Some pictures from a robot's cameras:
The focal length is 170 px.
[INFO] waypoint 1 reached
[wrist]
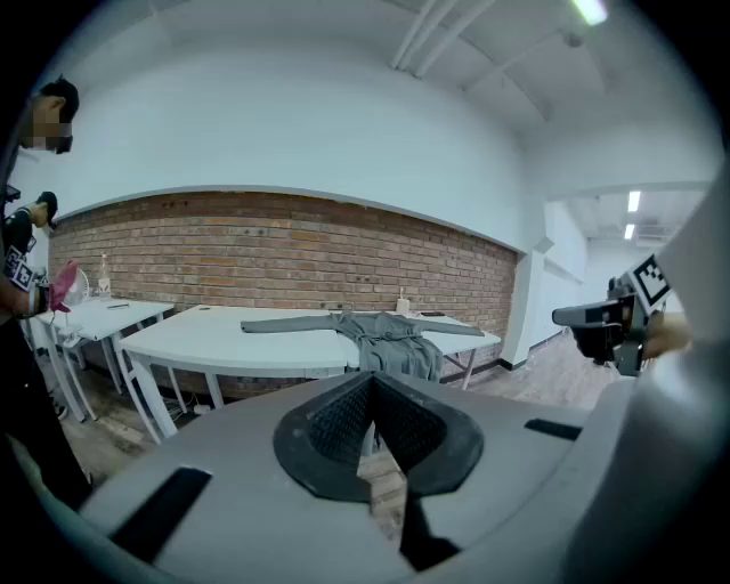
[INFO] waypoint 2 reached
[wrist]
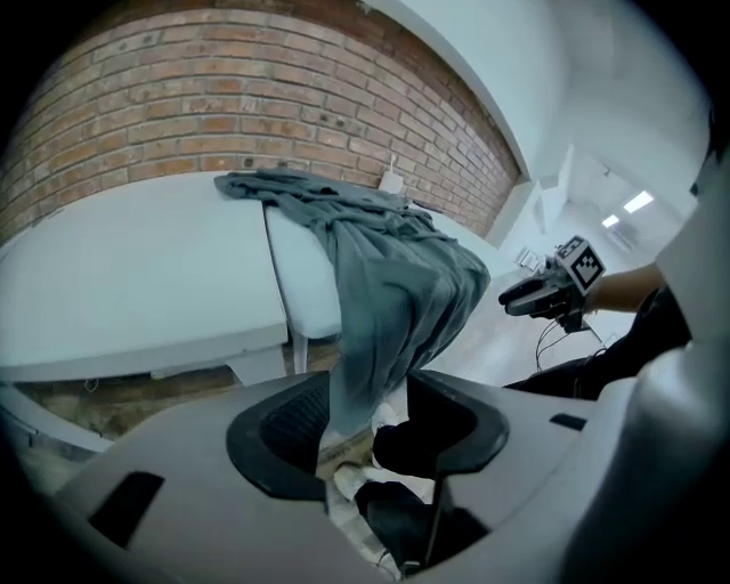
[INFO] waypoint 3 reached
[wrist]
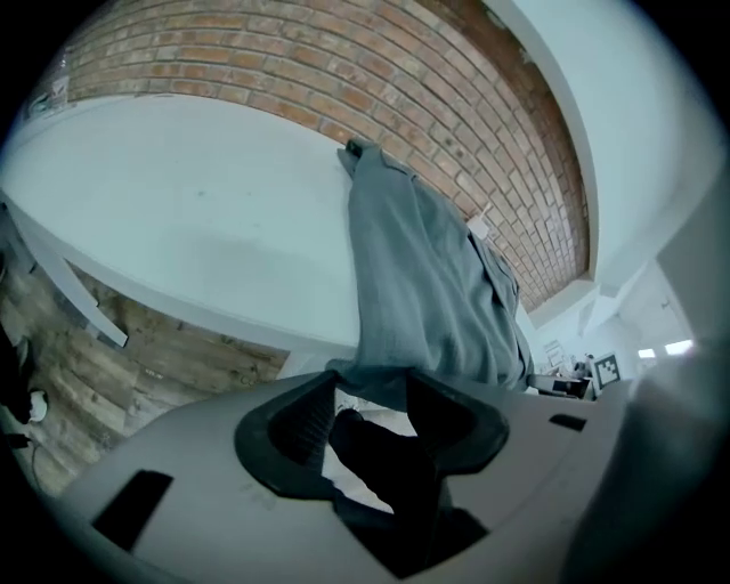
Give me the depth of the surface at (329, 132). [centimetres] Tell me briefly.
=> About 40.9 centimetres from the camera.
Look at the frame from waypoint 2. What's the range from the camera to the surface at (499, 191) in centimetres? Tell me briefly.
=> Roughly 122.0 centimetres from the viewpoint.
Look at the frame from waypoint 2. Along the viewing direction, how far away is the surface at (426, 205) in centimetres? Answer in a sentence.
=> The surface at (426, 205) sits about 75.6 centimetres away.
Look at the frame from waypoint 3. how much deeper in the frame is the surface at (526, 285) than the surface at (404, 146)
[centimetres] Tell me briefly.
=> 62.4 centimetres more distance.
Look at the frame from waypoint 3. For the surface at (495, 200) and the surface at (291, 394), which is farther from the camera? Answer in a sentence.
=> The surface at (495, 200) is further.
